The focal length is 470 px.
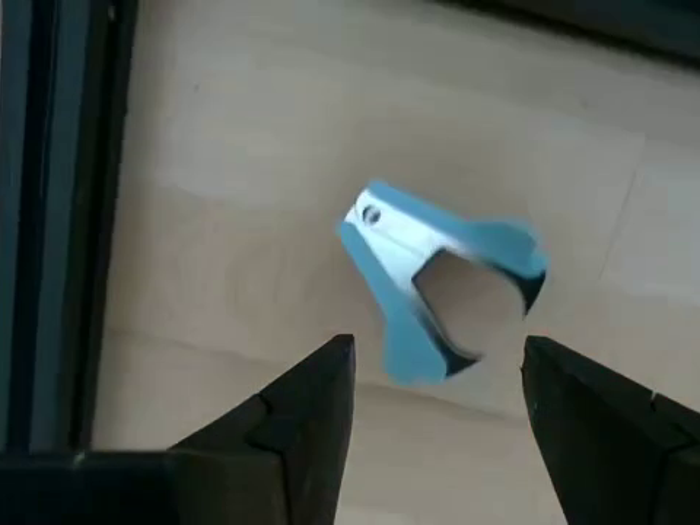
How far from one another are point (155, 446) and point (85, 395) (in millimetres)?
28

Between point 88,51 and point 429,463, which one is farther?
point 429,463

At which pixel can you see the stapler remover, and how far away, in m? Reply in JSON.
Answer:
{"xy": [400, 254], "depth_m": 0.120}

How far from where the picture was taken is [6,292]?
0.429 feet

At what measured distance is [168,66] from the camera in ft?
0.424

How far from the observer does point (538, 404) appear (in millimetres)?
92

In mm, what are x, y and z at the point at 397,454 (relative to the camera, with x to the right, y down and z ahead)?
(16, 64, 155)

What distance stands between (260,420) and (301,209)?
7.8 centimetres

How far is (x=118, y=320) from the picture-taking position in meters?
0.149

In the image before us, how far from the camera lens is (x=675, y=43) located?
11.0 cm

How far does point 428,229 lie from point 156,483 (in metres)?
0.089

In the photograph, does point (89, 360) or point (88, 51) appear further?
point (89, 360)

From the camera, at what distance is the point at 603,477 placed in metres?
0.069

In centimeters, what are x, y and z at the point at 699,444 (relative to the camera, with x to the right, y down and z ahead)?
(4.4, 2.3, 5.5)

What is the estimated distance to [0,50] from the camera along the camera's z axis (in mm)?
115

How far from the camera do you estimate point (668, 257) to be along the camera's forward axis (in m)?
0.131

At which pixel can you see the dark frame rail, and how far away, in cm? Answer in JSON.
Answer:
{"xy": [47, 219], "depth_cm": 12.5}

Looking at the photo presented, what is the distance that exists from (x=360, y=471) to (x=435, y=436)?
28 millimetres
